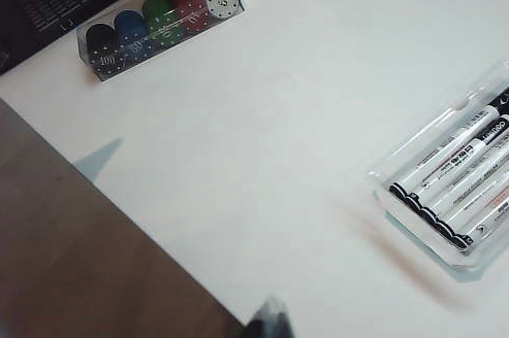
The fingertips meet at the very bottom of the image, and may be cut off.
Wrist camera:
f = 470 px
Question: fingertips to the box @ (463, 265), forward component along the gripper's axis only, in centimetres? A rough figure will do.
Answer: Approx. 16 centimetres.

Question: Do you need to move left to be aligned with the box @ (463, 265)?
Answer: No.

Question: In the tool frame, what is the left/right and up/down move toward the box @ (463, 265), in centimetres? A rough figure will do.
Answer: 10 centimetres to the right; 15 centimetres down.

